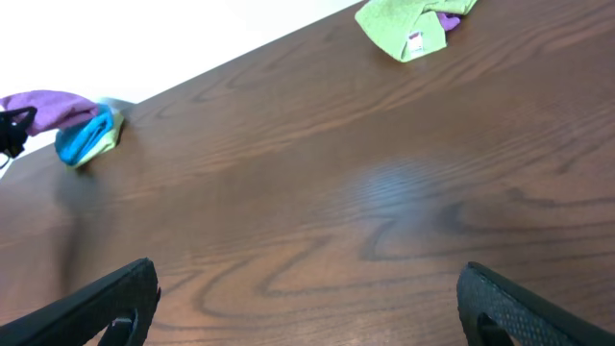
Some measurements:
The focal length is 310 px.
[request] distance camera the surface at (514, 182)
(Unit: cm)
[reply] 33.8
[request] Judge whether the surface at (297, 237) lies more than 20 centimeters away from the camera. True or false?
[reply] True.
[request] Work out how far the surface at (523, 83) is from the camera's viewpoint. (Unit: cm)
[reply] 40.3
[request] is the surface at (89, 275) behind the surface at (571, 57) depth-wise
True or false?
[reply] True.
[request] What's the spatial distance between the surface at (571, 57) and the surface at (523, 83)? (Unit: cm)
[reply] 6.5
